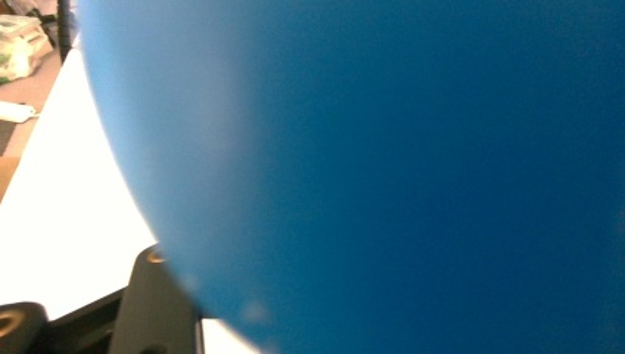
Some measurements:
### how far away is pixel (16, 186) from pixel (15, 16)
I need it in m. Leave out the unit.
2.012

### Depth estimate for pixel (15, 16), please. I need it in m. Leave out the unit.
1.573

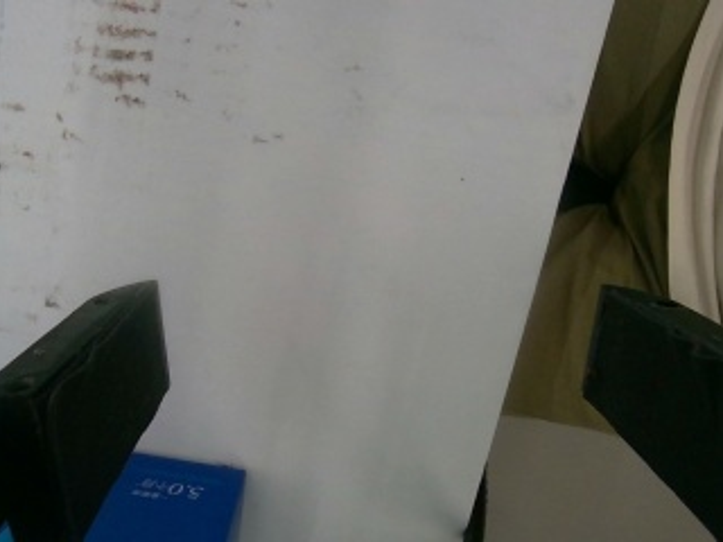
### how far away is pixel (215, 362) from pixel (199, 118)
I need it in m. Leave out the unit.
0.130

### Depth estimate for pixel (687, 68), please. I need it in m. Leave out the unit.
0.331

